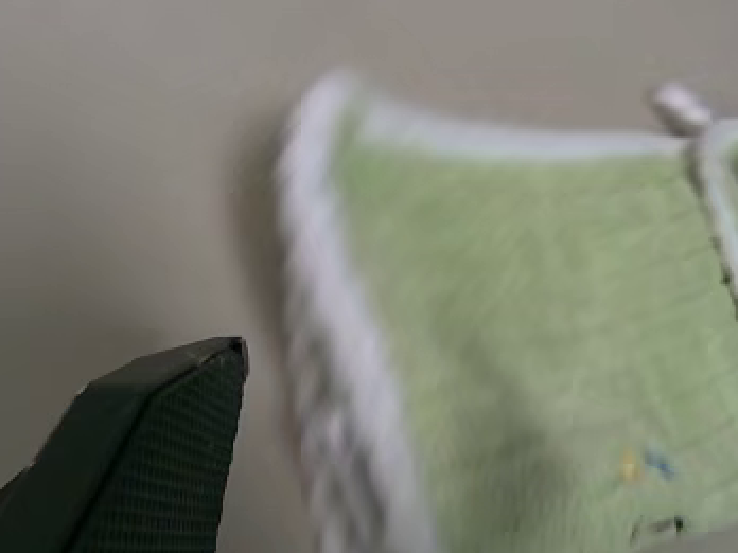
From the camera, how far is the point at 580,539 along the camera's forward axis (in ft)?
0.538

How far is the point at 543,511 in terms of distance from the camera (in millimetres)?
160

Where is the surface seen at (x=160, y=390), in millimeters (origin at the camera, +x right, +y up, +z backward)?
(-19, -11, -80)

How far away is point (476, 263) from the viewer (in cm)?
18.2

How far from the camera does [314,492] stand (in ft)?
0.467

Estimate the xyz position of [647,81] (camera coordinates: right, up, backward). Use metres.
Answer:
(0.106, 0.075, -0.312)

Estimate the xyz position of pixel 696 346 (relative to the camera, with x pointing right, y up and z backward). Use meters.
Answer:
(0.089, -0.019, -0.221)

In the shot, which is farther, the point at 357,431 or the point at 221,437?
the point at 357,431

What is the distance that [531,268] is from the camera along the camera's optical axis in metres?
0.193

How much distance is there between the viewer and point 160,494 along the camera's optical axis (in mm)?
77

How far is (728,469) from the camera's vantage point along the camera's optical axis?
0.665 ft

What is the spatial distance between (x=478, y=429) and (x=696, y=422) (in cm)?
7.7

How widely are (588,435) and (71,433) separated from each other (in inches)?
5.02

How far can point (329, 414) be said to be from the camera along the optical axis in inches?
5.65

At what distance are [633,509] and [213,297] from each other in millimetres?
99

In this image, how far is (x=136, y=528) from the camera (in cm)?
7.2

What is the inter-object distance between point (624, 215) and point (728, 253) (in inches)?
1.81

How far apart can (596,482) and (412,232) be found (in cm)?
6.5

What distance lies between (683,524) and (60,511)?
0.514 ft
